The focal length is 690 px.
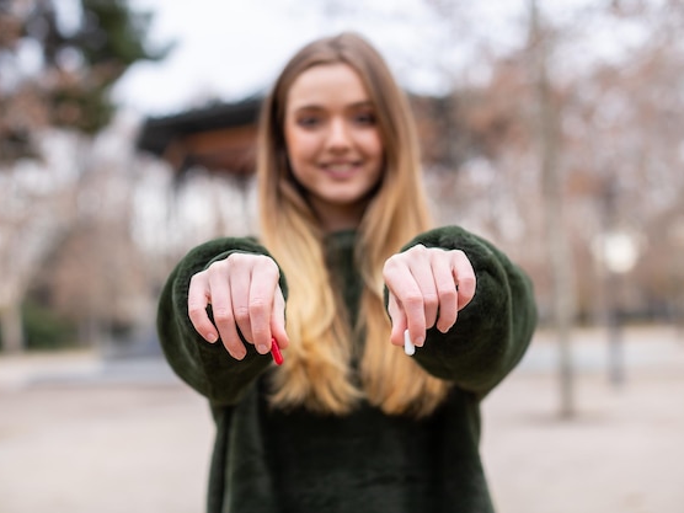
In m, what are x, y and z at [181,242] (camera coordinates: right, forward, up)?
(-4.58, 19.69, 0.39)

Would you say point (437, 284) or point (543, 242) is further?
point (543, 242)

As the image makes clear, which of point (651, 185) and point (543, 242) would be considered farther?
point (543, 242)

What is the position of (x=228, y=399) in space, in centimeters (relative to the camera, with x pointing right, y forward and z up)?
(-20, 124, -26)

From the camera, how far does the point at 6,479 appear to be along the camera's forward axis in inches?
257

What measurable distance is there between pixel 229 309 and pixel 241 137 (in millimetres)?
14465

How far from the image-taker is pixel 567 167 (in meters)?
12.8

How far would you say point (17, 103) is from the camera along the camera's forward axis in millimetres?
10798

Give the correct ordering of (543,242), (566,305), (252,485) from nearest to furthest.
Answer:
(252,485) → (566,305) → (543,242)

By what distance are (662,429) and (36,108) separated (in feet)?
31.9

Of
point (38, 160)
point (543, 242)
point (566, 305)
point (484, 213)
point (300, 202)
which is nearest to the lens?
point (300, 202)

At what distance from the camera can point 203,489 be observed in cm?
593

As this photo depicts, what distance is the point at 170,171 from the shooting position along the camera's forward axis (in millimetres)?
16987

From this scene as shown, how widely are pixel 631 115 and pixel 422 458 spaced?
12348mm

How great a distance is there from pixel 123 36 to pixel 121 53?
1.11 feet

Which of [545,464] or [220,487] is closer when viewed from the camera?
[220,487]

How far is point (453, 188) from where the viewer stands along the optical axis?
49.1 ft

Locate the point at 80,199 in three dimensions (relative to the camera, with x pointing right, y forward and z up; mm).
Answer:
(-12148, 31997, 2630)

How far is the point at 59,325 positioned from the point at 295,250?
36.5 metres

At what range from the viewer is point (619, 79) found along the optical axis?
9.63m

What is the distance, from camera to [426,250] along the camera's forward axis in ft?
2.99

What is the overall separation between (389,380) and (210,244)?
0.52 meters

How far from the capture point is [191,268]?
1.04 meters
